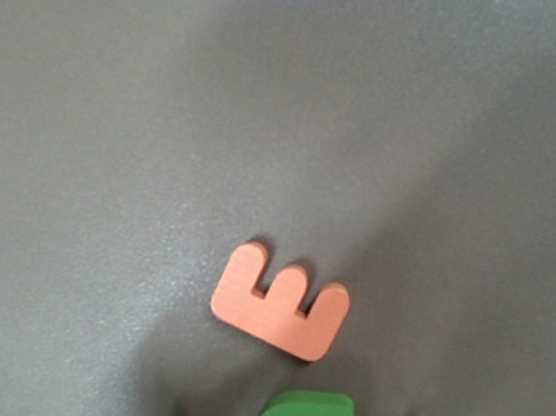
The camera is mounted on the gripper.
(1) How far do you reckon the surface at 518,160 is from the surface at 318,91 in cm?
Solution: Approx. 5.3 cm
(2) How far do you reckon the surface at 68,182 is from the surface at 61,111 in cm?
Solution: Approx. 1.8 cm
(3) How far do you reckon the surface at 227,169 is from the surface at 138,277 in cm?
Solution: Approx. 3.6 cm
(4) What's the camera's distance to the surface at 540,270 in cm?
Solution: Approx. 14.1 cm
